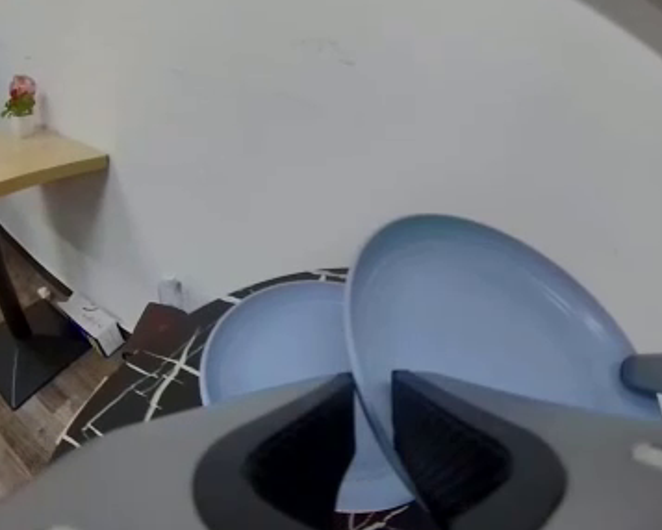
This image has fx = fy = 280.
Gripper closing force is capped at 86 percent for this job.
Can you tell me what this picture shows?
A gripper holds a blue plate tilted up over another blue dish on a black table with white vein-like lines, beside a pale wall.

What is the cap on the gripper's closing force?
86 percent

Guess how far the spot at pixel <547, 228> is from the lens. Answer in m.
I'd say 0.431 meters.

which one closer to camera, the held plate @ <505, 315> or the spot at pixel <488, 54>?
The held plate @ <505, 315> is nearer the lens.

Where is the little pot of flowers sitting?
The flowers are on the light wooden tabletop at the left.

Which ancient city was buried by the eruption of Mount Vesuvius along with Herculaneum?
Pompeii

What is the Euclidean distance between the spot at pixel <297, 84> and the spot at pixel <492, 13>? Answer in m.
About 0.365 meters apart.

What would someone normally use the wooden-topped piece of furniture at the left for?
Putting things on

